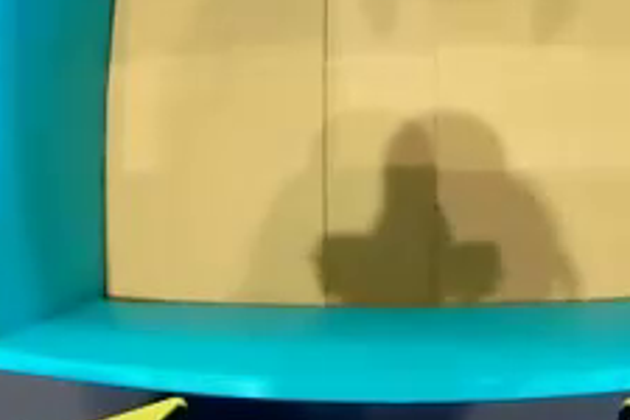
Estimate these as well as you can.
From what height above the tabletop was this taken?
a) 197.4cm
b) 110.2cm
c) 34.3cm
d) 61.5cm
c
